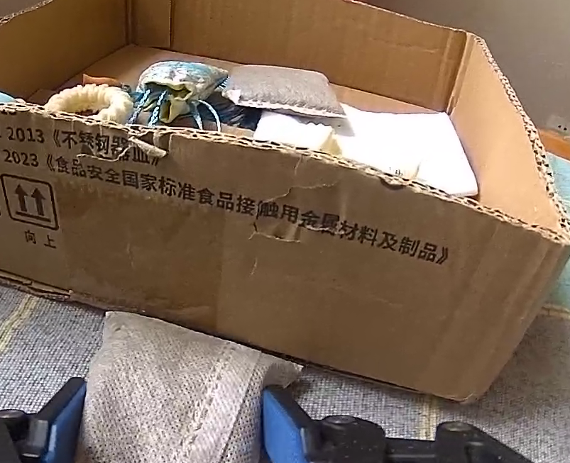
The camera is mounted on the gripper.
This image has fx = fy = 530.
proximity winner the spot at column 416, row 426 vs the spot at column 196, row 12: the spot at column 416, row 426
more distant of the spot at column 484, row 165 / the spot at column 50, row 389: the spot at column 484, row 165
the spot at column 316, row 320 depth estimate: 16.2 centimeters
